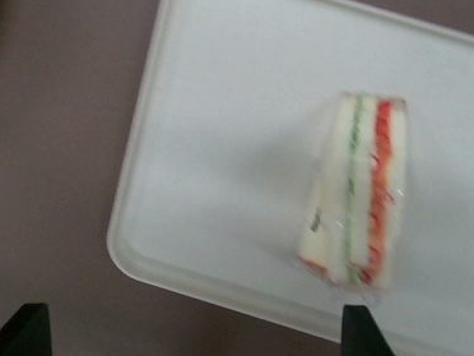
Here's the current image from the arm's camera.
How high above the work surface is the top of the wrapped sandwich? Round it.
Roughly 3 inches
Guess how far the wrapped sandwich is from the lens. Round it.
Roughly 13 inches
